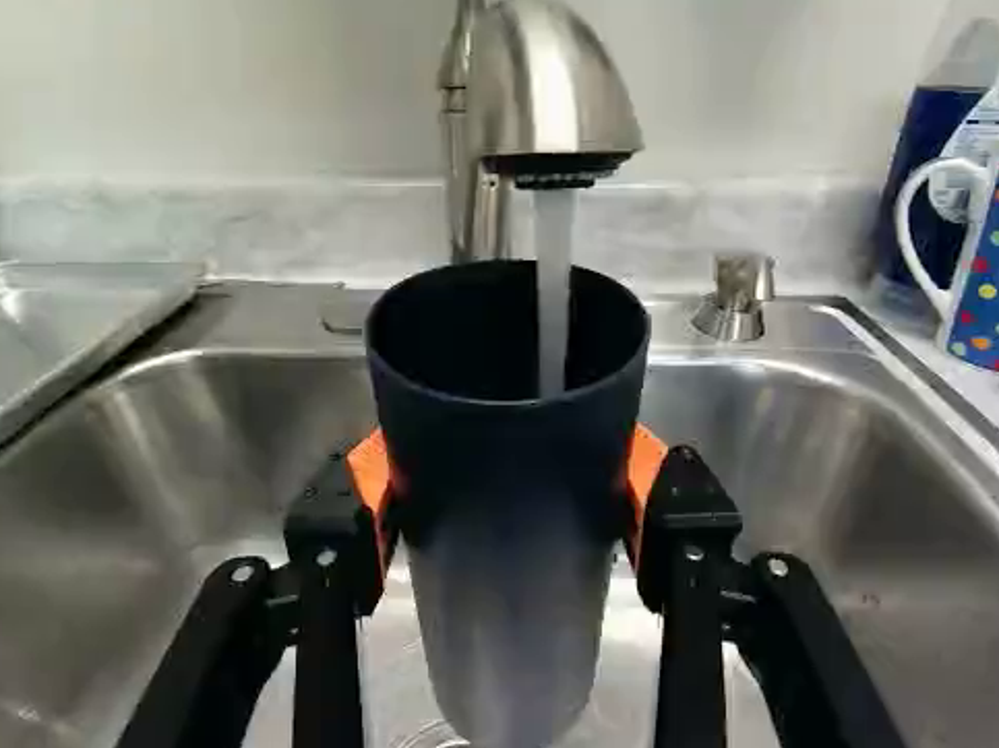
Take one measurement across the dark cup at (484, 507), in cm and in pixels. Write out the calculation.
Physical span ≈ 16.3 cm
Edge pixels: (455, 729), (517, 262)
Span in the image = √((517 − 455)² + (729 − 262)²) = 471 px
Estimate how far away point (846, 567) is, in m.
0.326
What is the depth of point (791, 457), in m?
0.352
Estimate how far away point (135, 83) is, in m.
0.422
